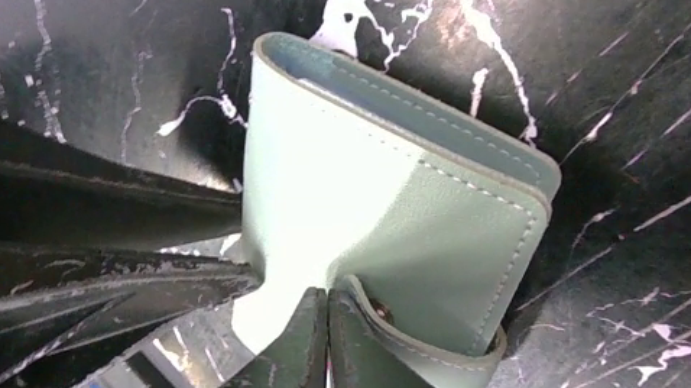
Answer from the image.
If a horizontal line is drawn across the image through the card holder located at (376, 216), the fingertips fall below it.
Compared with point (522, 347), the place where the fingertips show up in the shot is higher.
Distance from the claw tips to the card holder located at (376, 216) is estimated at 3.5 cm.
